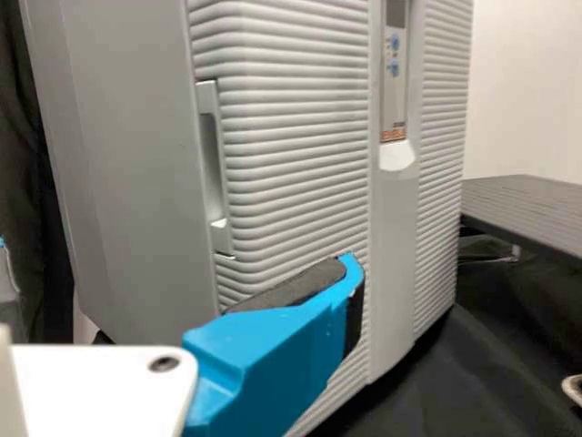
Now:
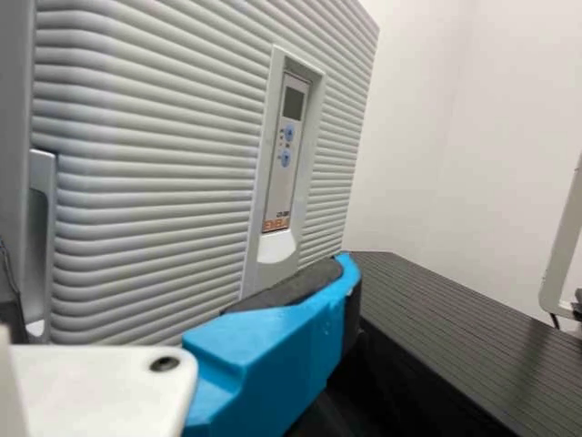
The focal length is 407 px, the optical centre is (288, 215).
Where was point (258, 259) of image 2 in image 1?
[381, 168]
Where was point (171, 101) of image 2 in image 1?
[291, 21]
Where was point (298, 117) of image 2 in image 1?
[402, 25]
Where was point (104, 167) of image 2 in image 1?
[251, 83]
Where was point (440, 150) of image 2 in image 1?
[568, 56]
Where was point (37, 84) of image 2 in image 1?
[194, 27]
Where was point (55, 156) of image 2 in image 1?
[215, 81]
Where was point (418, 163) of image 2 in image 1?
[543, 75]
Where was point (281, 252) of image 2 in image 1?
[401, 162]
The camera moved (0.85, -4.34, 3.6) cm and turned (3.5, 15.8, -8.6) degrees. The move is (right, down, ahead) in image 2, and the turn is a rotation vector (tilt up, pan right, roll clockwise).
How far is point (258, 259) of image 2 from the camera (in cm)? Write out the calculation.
In image 1: (381, 168)
Lens distortion: small
Corrected for the turn = (381, 168) rotated by (-3.5, -15.8, 8.6) degrees = (271, 200)
Disparity in y = 200 - 259 = -59 px
Pixels from centre = 200 - 215 = -15 px
Depth = (focal length × move down - pixels from centre × move ahead) / disparity = (407 × (-4.34) - (-15) × 3.6) / (-59) = (-1766.38 - (-54)) / (-59) = -1712.38 / (-59) = 29.0 cm
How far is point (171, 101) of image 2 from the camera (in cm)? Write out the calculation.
In image 1: (291, 21)
Lens distortion: small
Corrected for the turn = (291, 21) rotated by (-3.5, -15.8, 8.6) degrees = (206, 40)
Disparity in y = 40 - 101 = -61 px
Pixels from centre = 40 - 215 = -175 px
Depth = (focal length × move down - pixels from centre × move ahead) / disparity = (407 × (-4.34) - (-175) × 3.6) / (-61) = (-1766.38 - (-630)) / (-61) = -1136.38 / (-61) = 18.6 cm
